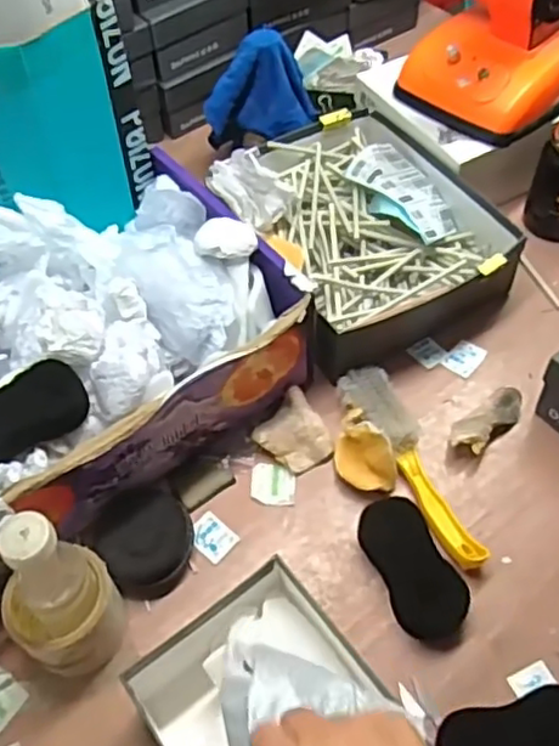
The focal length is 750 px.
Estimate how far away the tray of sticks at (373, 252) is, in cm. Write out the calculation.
Opposite edges: (357, 112), (431, 336)
Actual span across the line of sight ≈ 28.4 cm
Span in pixels = √((431 - 357)² + (336 - 112)²) = 236 px
Depth = focal length · actual span / span in pixels = 750 · 28.4 / 236 = 90.3 cm
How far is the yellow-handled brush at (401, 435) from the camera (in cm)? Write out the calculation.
Opposite edges: (350, 370), (475, 570)
Actual span across the line of sight ≈ 23.4 cm
Span in pixels = √((475 - 350)² + (570 - 370)²) = 236 px
Depth = focal length · actual span / span in pixels = 750 · 23.4 / 236 = 74.4 cm
